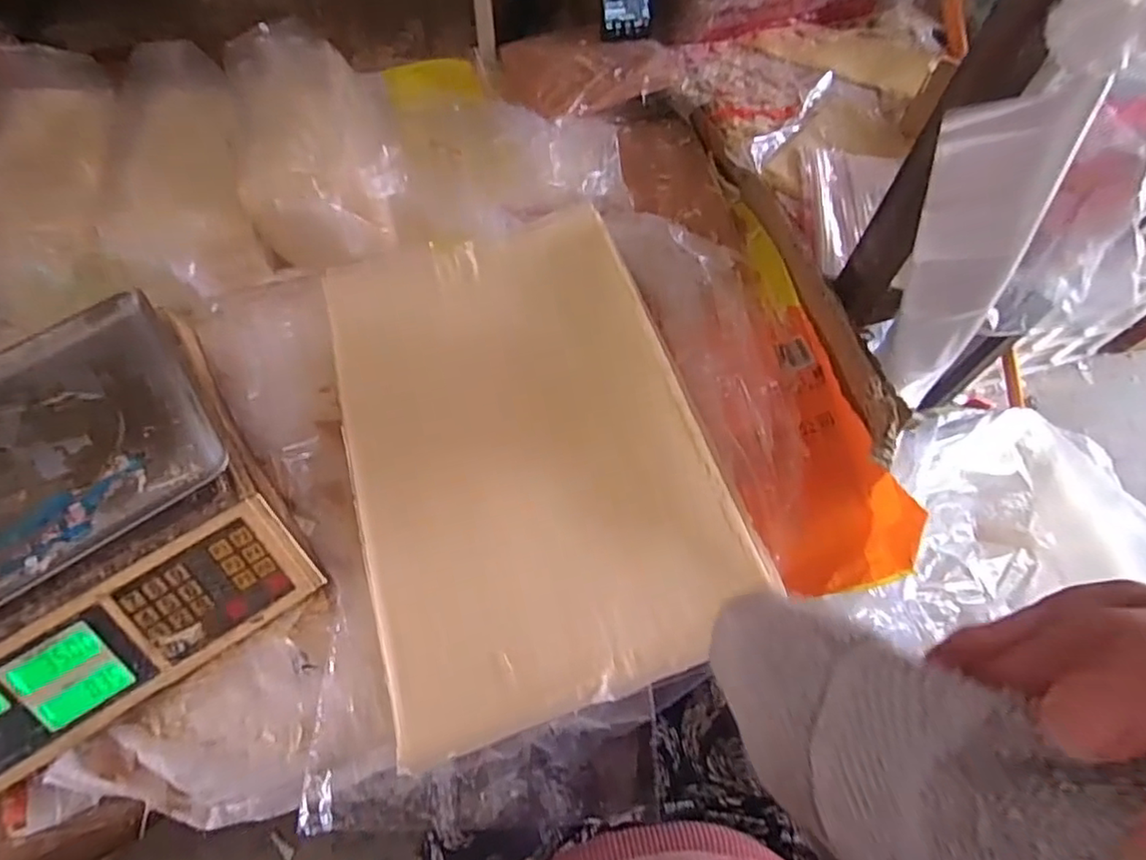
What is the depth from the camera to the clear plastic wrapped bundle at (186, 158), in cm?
64.7
